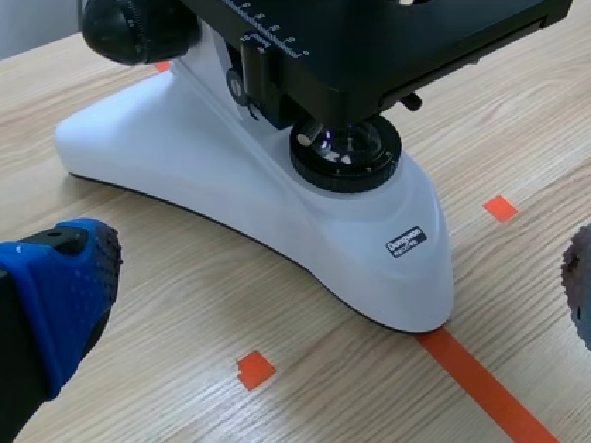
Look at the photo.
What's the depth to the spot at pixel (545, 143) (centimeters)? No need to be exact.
around 45 cm

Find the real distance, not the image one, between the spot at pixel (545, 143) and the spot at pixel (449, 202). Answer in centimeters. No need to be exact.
around 11 cm

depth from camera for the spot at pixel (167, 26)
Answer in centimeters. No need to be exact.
around 32 cm

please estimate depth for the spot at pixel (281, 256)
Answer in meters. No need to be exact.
around 0.38 m

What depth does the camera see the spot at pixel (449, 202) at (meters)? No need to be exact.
around 0.41 m

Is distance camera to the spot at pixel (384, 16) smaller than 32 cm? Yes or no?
yes

